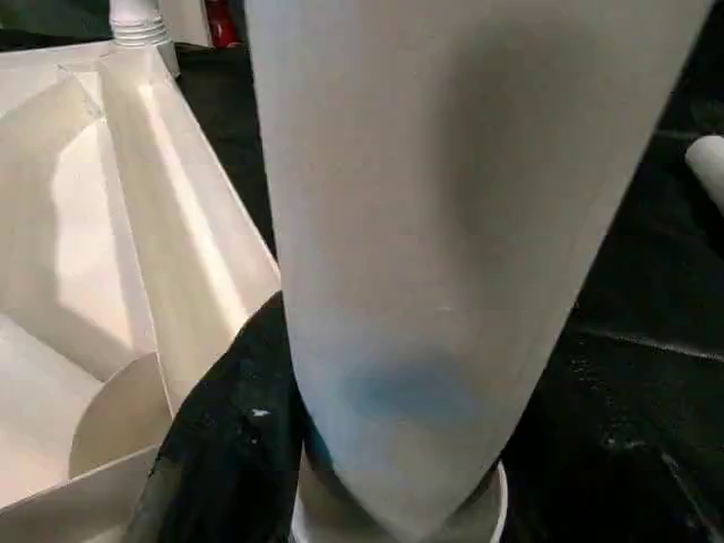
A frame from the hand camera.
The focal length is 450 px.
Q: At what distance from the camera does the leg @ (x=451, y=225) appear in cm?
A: 4.6 cm
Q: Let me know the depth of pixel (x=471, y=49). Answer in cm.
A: 3.8 cm
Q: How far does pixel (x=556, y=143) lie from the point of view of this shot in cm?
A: 4.2 cm
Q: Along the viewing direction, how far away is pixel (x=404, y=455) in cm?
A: 6.9 cm
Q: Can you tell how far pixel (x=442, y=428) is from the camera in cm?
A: 6.6 cm
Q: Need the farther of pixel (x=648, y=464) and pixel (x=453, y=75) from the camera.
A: pixel (x=648, y=464)
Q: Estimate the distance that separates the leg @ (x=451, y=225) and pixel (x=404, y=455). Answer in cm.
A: 4.1 cm
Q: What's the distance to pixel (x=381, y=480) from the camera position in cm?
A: 7.4 cm
